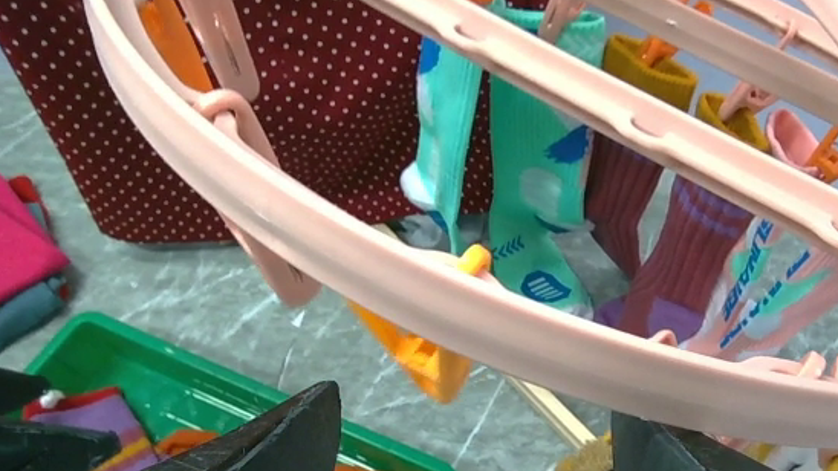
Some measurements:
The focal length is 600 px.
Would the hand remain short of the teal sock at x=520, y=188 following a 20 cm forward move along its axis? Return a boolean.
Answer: True
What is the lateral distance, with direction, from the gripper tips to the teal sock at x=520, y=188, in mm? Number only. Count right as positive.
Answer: +26
